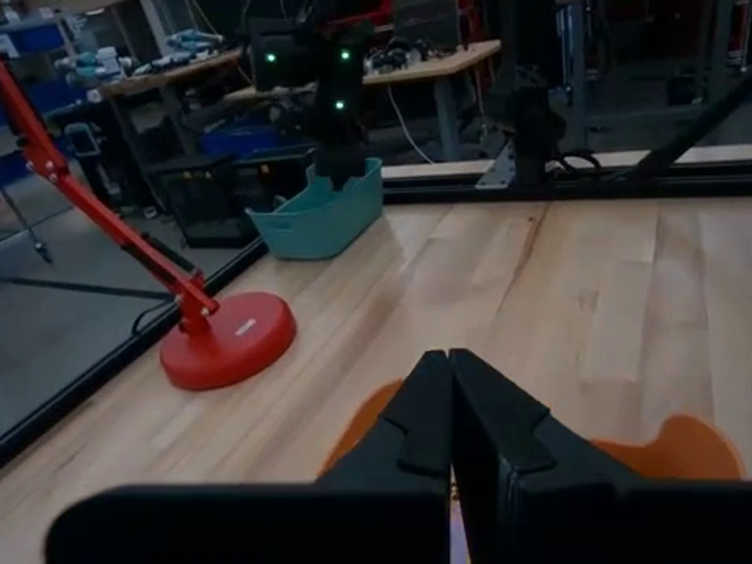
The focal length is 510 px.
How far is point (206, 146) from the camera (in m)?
3.448
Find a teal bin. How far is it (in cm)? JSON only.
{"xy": [312, 227], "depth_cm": 68.5}
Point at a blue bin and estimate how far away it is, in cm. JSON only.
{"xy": [39, 39], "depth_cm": 362.0}
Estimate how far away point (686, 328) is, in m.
0.436
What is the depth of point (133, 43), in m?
3.916
